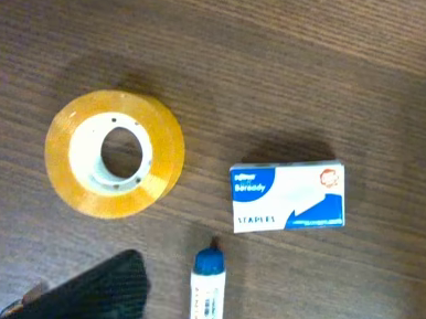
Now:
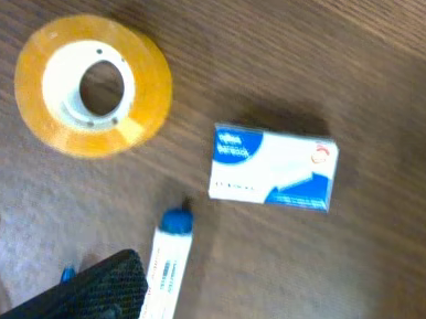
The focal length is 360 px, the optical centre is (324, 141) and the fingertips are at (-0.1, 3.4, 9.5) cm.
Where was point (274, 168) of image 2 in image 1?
[289, 197]
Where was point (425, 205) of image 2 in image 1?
out of view
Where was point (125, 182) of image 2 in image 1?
[155, 233]
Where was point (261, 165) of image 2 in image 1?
[277, 196]
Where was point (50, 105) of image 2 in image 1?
[79, 176]
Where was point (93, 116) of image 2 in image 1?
[118, 179]
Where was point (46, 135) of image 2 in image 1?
[79, 204]
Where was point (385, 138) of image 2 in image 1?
[386, 149]
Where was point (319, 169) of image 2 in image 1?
[330, 190]
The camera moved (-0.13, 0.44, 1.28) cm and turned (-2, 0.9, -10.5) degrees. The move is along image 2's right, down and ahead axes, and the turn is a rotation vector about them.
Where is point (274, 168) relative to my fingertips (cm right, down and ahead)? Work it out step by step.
Same point in image 1: (289, 197)
Lens distortion: small
With the camera's turn undone = (289, 197) rotated by (2, -0.9, 10.5) degrees = (275, 177)
Disparity in y = 177 - 168 = 9 px, too small to triangulate
Depth by eye ≈ 15.3 cm
Right of the camera = (x - centre x) * depth / focal length = (274 - 324) * 15.3 / 360 = -2.1 cm
Down from the camera = (y - centre y) * depth / focal length = (168 - 141) * 15.3 / 360 = 1.1 cm
From the fingertips = (right, down, depth) - fingertips = (-2.1, 1.1, 15.3) - (-0.1, 3.4, 9.5) = (-2.0, -2.3, 5.8) cm
Is that point where the fingertips would close? no
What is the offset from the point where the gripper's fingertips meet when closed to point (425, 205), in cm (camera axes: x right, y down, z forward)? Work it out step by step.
Same point in image 1: out of view, so can't triangulate
Depth by eye ≈ 17.9 cm
Right of the camera = (x - centre x) * depth / focal length = (425 - 324) * 17.9 / 360 = 5.0 cm
Down from the camera = (y - centre y) * depth / focal length = (205 - 141) * 17.9 / 360 = 3.2 cm
From the fingertips = (right, down, depth) - fingertips = (5.0, 3.2, 17.9) - (-0.1, 3.4, 9.5) = (5.1, -0.2, 8.4) cm
Is that point where the fingertips would close? no
